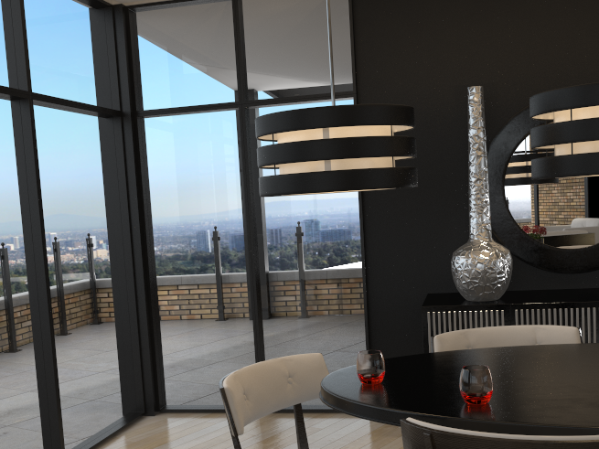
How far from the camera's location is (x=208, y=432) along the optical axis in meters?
4.91

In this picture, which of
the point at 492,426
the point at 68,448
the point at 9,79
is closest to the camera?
the point at 492,426

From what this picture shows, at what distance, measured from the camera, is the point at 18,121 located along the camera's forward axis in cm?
425

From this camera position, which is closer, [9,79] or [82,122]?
[9,79]

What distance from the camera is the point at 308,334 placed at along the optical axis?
5278mm

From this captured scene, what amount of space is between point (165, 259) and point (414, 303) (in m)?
1.70

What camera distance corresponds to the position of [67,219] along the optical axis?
4.66 metres

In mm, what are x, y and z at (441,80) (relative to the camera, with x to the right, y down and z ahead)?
(865, -878, 5047)

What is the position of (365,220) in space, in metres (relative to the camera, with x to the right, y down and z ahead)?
(0.42, -0.02, 5.18)

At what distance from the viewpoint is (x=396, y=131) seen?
2907 millimetres

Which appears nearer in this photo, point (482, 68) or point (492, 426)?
point (492, 426)

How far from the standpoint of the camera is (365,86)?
5.15 metres

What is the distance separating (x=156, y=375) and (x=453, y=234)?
220 centimetres

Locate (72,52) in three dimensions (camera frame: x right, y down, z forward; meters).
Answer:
(-1.35, -1.02, 4.87)

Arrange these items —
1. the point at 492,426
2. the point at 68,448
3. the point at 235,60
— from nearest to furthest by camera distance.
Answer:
the point at 492,426
the point at 68,448
the point at 235,60

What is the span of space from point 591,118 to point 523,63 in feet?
8.89

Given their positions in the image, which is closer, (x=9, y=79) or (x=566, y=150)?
(x=566, y=150)

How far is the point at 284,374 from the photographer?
3019 mm

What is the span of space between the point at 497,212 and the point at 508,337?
5.44 ft

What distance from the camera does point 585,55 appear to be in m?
4.87

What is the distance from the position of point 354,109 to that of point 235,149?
2889 millimetres

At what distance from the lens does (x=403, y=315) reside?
16.9 ft

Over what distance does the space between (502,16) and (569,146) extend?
2675mm
